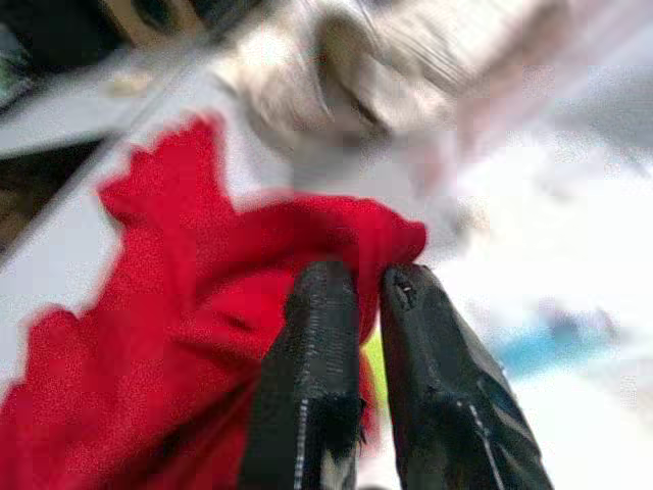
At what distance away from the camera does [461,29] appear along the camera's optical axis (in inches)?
14.58

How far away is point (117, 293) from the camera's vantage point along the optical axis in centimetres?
33.1

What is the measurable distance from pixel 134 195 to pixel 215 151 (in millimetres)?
98

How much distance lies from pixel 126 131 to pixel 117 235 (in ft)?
0.804

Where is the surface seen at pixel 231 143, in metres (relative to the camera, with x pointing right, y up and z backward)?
(-0.109, 0.113, -0.458)

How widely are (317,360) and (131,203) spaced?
431 mm

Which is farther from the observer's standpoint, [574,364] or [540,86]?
[540,86]

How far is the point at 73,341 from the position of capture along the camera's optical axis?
27.7cm

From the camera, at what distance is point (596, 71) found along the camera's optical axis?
13.26 inches

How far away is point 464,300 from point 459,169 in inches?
5.28

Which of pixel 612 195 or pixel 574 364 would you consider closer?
pixel 574 364

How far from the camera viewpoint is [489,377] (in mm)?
62

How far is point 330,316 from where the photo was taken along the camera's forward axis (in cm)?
6.8

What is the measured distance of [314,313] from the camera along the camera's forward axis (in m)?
0.069

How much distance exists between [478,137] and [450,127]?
29 mm

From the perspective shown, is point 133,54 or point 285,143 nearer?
point 285,143

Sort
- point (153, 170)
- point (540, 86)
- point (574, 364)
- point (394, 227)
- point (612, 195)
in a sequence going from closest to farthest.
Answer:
point (394, 227) → point (574, 364) → point (612, 195) → point (540, 86) → point (153, 170)

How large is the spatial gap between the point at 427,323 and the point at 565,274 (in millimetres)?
176

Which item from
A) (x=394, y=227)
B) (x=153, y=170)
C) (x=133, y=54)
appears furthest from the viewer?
(x=133, y=54)

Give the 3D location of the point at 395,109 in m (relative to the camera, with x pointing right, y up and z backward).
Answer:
(0.056, 0.116, -0.352)

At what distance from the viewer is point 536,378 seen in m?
0.185

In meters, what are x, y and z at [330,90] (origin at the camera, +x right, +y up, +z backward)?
(0.001, 0.115, -0.306)

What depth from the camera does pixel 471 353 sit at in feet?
0.211
